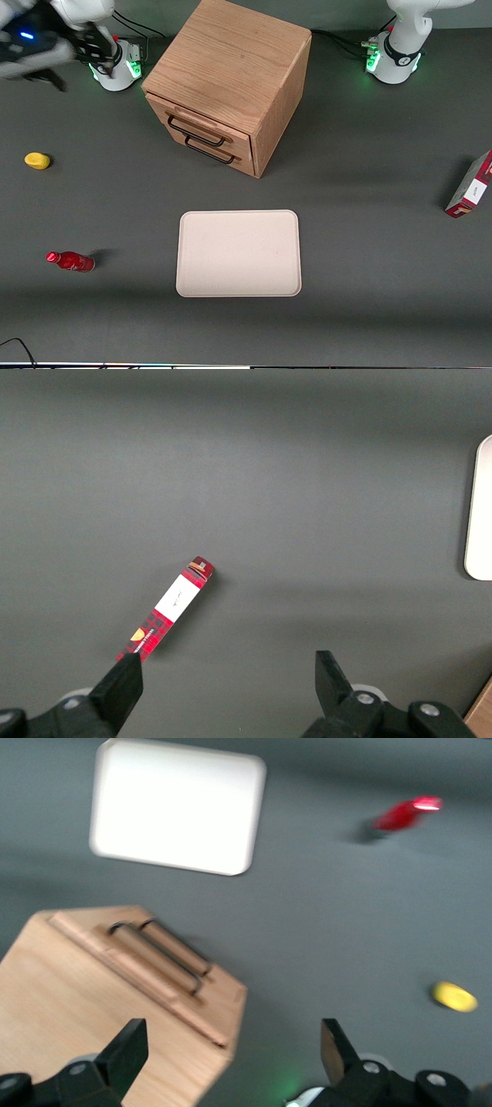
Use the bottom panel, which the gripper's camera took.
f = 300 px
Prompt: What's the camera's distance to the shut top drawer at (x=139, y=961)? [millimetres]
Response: Depth: 389 mm.

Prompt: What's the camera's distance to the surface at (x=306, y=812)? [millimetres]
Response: Depth: 681 mm.

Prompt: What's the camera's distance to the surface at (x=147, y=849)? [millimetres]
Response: Depth: 709 mm.

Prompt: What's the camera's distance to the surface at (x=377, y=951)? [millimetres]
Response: Depth: 707 mm.

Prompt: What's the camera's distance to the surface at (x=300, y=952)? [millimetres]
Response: Depth: 719 mm.

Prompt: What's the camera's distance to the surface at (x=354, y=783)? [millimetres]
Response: Depth: 667 mm.

